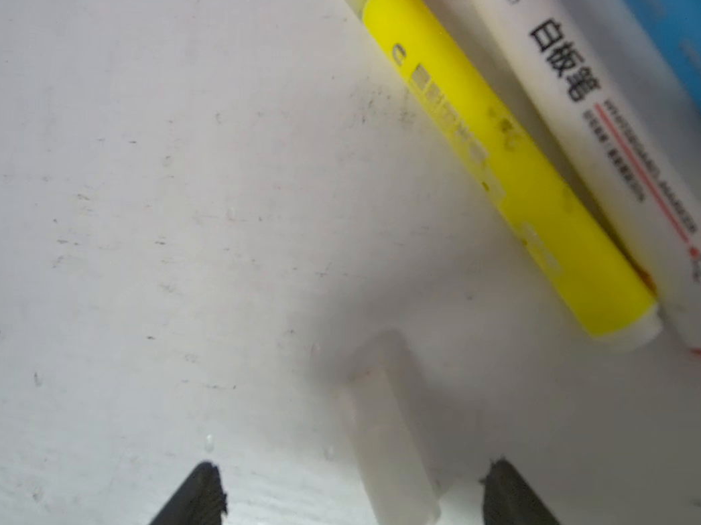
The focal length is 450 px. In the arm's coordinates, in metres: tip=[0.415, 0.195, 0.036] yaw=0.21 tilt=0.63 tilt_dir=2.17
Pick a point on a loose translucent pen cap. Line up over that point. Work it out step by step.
Loose translucent pen cap: at (386, 444)
Going straight down, the gripper lands at: (375, 440)
Gap right in the picture ~ 0.003 m
Gap up in the picture ~ -0.001 m
Picture right, in the arm's axes = (cos(yaw), sin(yaw)) = (cos(0.21), sin(0.21)) = (0.978, 0.208)
Picture up, in the arm's axes = (-sin(yaw), cos(yaw)) = (-0.208, 0.978)
Move = gap right * picture right + gap up * picture up = 0.003 * (0.978, 0.208) + (-0.001) * (-0.208, 0.978) = (0.003, 0.000) m
Target = tip + move = (0.415, 0.195) + (0.003, 0.000) = (0.418, 0.195) m
Distance to move = sqrt(0.003**2 + 0.000**2) = 0.003 m
Already lined up (within 0.02 m)? 0.003 < 0.02, so yes
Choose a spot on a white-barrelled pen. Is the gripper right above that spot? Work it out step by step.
White-barrelled pen: at (590, 108)
Going straight down, the gripper lands at: (375, 440)
Gap right in the picture ~ 0.052 m
Gap up in the picture ~ 0.074 m
Picture right, in the arm's axes = (cos(yaw), sin(yaw)) = (cos(0.21), sin(0.21)) = (0.978, 0.208)
Picture up, in the arm's axes = (-sin(yaw), cos(yaw)) = (-0.208, 0.978)
Move = gap right * picture right + gap up * picture up = 0.052 * (0.978, 0.208) + 0.074 * (-0.208, 0.978) = (0.035, 0.083) m
Target = tip + move = (0.415, 0.195) + (0.035, 0.083) = (0.450, 0.278) m
Distance to move = sqrt(0.035**2 + 0.083**2) = 0.090 m
Lined up (within 0.02 m)? 0.090 >= 0.02, so no
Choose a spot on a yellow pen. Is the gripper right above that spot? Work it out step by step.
Yellow pen: at (500, 159)
Going straight down, the gripper lands at: (375, 440)
Gap right in the picture ~ 0.032 m
Gap up in the picture ~ 0.066 m
Picture right, in the arm's axes = (cos(yaw), sin(yaw)) = (cos(0.21), sin(0.21)) = (0.978, 0.208)
Picture up, in the arm's axes = (-sin(yaw), cos(yaw)) = (-0.208, 0.978)
Move = gap right * picture right + gap up * picture up = 0.032 * (0.978, 0.208) + 0.066 * (-0.208, 0.978) = (0.018, 0.071) m
Target = tip + move = (0.415, 0.195) + (0.018, 0.071) = (0.433, 0.266) m
Distance to move = sqrt(0.018**2 + 0.071**2) = 0.073 m
Lined up (within 0.02 m)? 0.073 >= 0.02, so no
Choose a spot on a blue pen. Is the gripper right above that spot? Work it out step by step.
Blue pen: at (674, 6)
Going straight down, the gripper lands at: (375, 440)
Gap right in the picture ~ 0.069 m
Gap up in the picture ~ 0.094 m
Picture right, in the arm's axes = (cos(yaw), sin(yaw)) = (cos(0.21), sin(0.21)) = (0.978, 0.208)
Picture up, in the arm's axes = (-sin(yaw), cos(yaw)) = (-0.208, 0.978)
Move = gap right * picture right + gap up * picture up = 0.069 * (0.978, 0.208) + 0.094 * (-0.208, 0.978) = (0.048, 0.106) m
Target = tip + move = (0.415, 0.195) + (0.048, 0.106) = (0.463, 0.301) m
Distance to move = sqrt(0.048**2 + 0.106**2) = 0.116 m
Lined up (within 0.02 m)? 0.116 >= 0.02, so no
